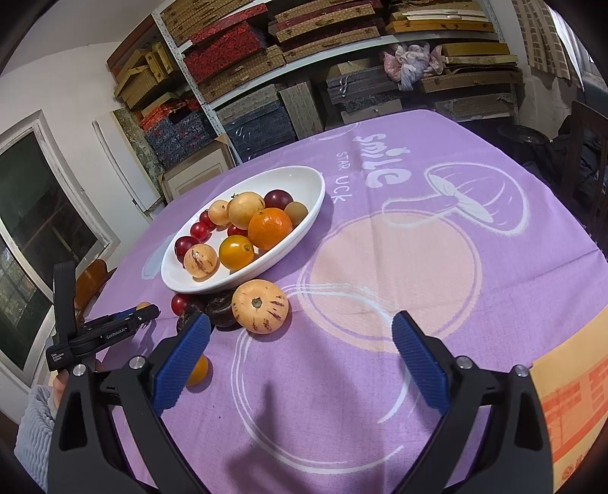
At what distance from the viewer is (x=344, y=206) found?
0.289 meters

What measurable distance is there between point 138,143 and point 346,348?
1923 millimetres

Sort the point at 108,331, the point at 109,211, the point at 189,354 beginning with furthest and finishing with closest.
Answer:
the point at 109,211, the point at 108,331, the point at 189,354

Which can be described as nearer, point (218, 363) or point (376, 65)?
point (218, 363)

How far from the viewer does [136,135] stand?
4.218 ft

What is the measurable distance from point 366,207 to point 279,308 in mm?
162

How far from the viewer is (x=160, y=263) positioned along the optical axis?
0.410 meters

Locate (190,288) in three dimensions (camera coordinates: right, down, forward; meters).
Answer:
(-0.115, 0.040, 0.222)

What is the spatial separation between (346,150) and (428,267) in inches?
13.27

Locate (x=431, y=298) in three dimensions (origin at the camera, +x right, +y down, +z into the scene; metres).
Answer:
(0.099, 0.036, 0.155)

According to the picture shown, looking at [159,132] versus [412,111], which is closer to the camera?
[412,111]

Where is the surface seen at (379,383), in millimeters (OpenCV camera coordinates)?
(51, 86, 127)

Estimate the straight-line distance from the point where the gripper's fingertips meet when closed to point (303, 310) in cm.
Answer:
6.6

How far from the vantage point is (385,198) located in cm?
26.7

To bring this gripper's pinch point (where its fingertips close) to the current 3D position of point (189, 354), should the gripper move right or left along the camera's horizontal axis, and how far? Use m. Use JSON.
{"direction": "left", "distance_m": 0.049}

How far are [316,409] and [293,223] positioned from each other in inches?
7.60

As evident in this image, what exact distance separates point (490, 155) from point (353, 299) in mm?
317

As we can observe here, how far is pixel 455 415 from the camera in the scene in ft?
0.133

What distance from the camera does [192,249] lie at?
0.268m

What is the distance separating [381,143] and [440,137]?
0.121m

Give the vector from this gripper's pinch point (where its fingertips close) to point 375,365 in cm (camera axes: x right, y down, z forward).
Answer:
(4.9, 4.0, 0.8)

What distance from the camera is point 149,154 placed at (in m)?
1.415

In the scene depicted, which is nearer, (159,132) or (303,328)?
(303,328)

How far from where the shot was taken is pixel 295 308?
19.7 centimetres

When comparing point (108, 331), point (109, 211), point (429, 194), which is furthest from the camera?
point (109, 211)

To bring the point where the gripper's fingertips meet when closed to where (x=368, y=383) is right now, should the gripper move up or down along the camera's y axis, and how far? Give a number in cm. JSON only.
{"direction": "down", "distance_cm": 5.0}

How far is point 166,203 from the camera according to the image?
1.581 m
